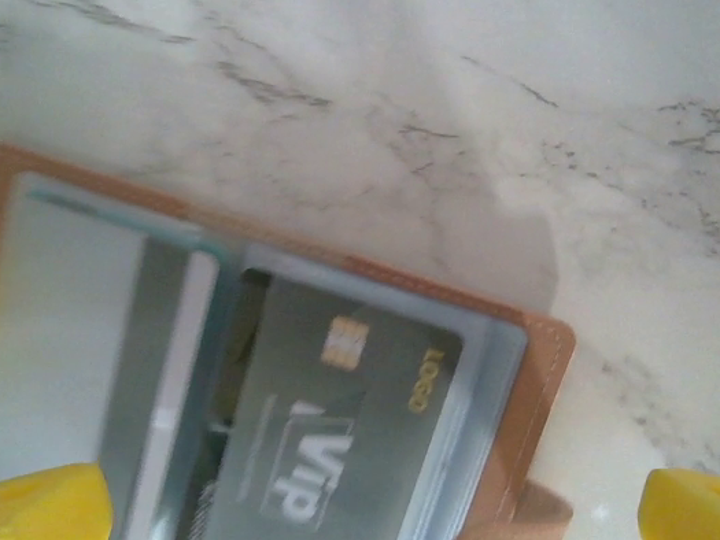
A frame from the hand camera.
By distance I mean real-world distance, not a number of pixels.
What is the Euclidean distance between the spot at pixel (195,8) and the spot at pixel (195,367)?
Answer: 8.9 centimetres
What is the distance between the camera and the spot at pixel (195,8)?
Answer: 13.7 centimetres
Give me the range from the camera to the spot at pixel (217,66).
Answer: 13.7 centimetres
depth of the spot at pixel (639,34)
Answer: 12.2 centimetres
